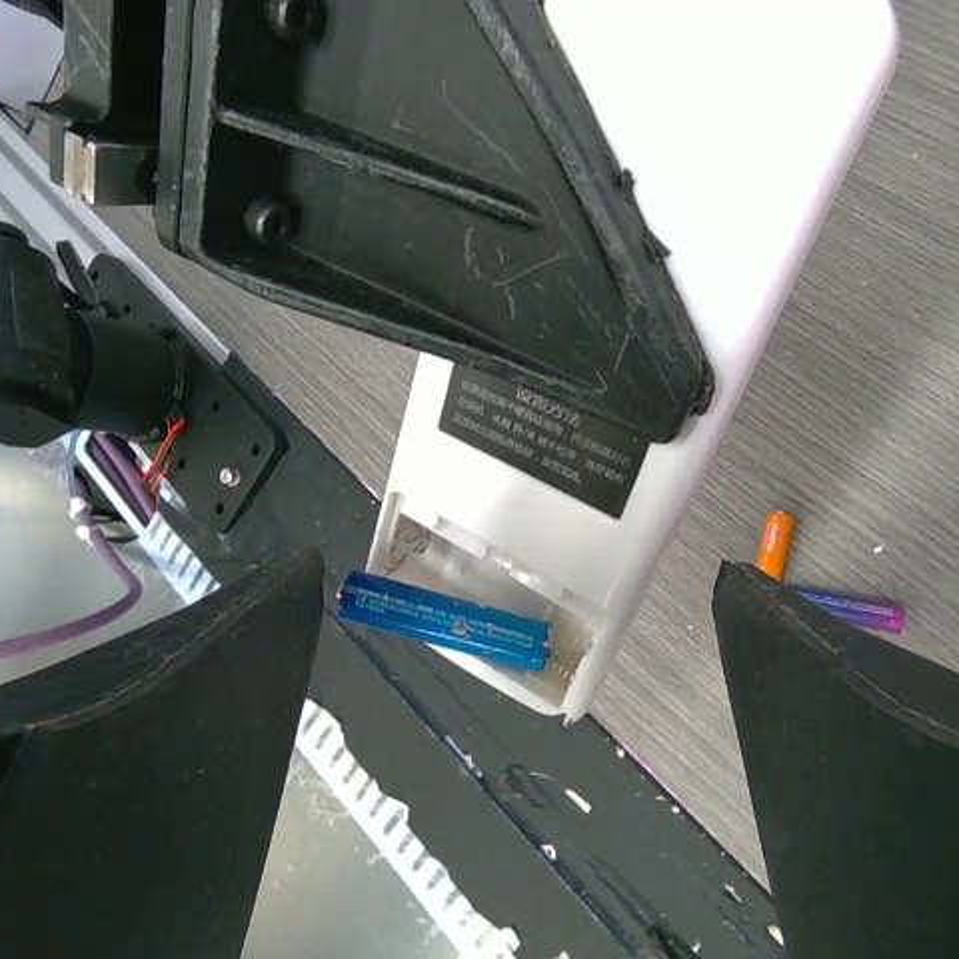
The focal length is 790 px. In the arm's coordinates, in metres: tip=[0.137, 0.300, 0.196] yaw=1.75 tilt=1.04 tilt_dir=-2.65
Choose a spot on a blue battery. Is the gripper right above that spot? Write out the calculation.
Blue battery: at (410, 610)
Where the gripper would land: (515, 573)
Offset right in the picture ≈ -0.020 m
Offset up in the picture ≈ -0.008 m
Picture right, in the arm's axes = (cos(yaw), sin(yaw)) = (cos(1.75), sin(1.75)) = (-0.178, 0.984)
Picture up, in the arm's axes = (-sin(yaw), cos(yaw)) = (-0.984, -0.178)
Move = offset right × picture right + offset up × picture up = -0.020 × (-0.178, 0.984) + (-0.008) × (-0.984, -0.178) = (0.011, -0.018) m
Target = tip + move = (0.137, 0.300) + (0.011, -0.018) = (0.148, 0.282) m
Length of the move = √(0.011² + (-0.018)²) = 0.021 m
Lined up (within 0.02 m)? 0.021 ≥ 0.02, so no
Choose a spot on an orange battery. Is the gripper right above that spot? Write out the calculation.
Orange battery: at (778, 534)
Where the gripper would land: (515, 573)
Offset right in the picture ≈ 0.018 m
Offset up in the picture ≈ 0.011 m
Picture right, in the arm's axes = (cos(yaw), sin(yaw)) = (cos(1.75), sin(1.75)) = (-0.178, 0.984)
Picture up, in the arm's axes = (-sin(yaw), cos(yaw)) = (-0.984, -0.178)
Move = offset right × picture right + offset up × picture up = 0.018 × (-0.178, 0.984) + 0.011 × (-0.984, -0.178) = (-0.014, 0.016) m
Target = tip + move = (0.137, 0.300) + (-0.014, 0.016) = (0.123, 0.316) m
Length of the move = √((-0.014)² + 0.016²) = 0.021 m
Lined up (within 0.02 m)? 0.021 ≥ 0.02, so no
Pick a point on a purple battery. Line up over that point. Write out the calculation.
Purple battery: at (872, 614)
Where the gripper would land: (515, 573)
Offset right in the picture ≈ 0.050 m
Offset up in the picture ≈ -0.017 m
Picture right, in the arm's axes = (cos(yaw), sin(yaw)) = (cos(1.75), sin(1.75)) = (-0.178, 0.984)
Picture up, in the arm's axes = (-sin(yaw), cos(yaw)) = (-0.984, -0.178)
Move = offset right × picture right + offset up × picture up = 0.050 × (-0.178, 0.984) + (-0.017) × (-0.984, -0.178) = (0.008, 0.052) m
Target = tip + move = (0.137, 0.300) + (0.008, 0.052) = (0.145, 0.352) m
Length of the move = √(0.008² + 0.052²) = 0.053 m
Lined up to begin with (within 0.02 m)? 0.053 ≥ 0.02, so no
